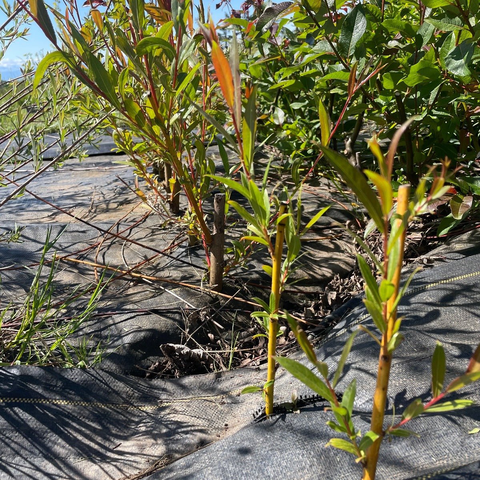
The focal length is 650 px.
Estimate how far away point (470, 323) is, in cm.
94.2
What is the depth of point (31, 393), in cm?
94.2
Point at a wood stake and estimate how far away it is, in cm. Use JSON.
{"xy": [273, 319], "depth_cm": 73.7}
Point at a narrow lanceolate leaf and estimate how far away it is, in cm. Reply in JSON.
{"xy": [235, 77], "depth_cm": 56.0}
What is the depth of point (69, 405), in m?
0.947
